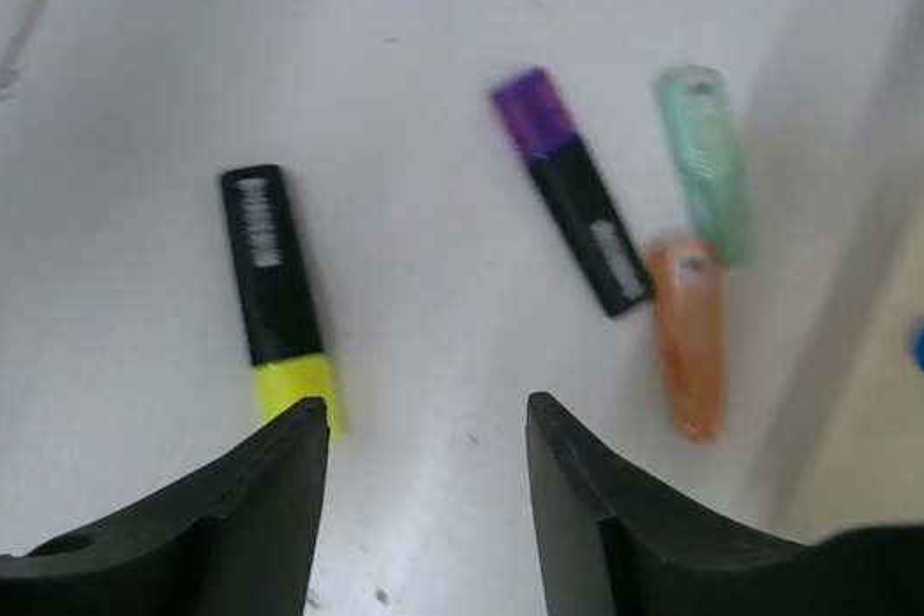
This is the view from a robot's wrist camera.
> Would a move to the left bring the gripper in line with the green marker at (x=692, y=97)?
no
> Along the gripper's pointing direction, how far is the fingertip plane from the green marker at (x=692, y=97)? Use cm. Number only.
17.6
